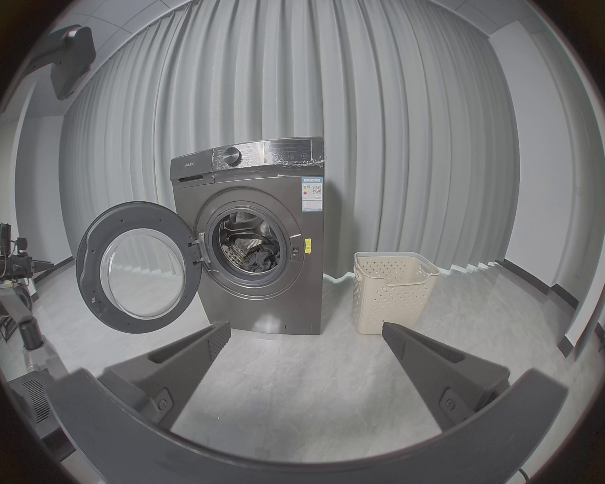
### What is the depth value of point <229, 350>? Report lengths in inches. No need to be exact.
25 inches, roughly.

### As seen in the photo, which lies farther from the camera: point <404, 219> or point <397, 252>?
I think point <404, 219>.

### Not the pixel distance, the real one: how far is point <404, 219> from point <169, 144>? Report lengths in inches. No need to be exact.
I get 74 inches.

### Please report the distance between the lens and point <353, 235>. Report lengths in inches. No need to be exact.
I'd estimate 45 inches.

